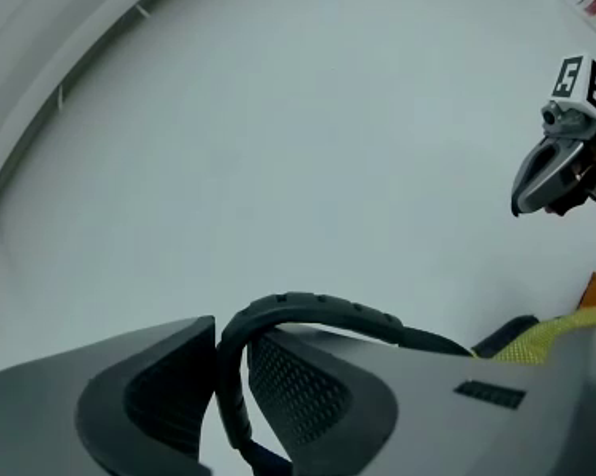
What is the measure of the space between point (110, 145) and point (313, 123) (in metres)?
0.632

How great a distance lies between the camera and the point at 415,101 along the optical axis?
0.577 meters

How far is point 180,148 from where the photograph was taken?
57.1 centimetres

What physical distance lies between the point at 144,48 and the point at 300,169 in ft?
2.418

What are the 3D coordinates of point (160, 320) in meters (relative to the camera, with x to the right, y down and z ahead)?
(-0.339, 0.226, 0.543)

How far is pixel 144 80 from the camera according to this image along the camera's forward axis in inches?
22.65

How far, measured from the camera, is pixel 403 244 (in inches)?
22.02

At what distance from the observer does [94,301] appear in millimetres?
536

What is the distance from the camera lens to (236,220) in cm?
56.2

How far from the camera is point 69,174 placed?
564mm

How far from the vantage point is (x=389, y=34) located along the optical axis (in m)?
0.583

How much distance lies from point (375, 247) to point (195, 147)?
0.519 meters

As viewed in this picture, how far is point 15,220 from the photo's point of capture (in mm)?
544

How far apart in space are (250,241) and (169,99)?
50.3cm

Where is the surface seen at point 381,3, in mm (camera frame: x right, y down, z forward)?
(331, -740, 587)

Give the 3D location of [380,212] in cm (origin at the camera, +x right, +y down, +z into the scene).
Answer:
(19.0, -5.5, 56.3)

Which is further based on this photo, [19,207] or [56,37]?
[19,207]

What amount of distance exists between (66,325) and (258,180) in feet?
2.476

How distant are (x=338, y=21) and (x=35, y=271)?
1337mm
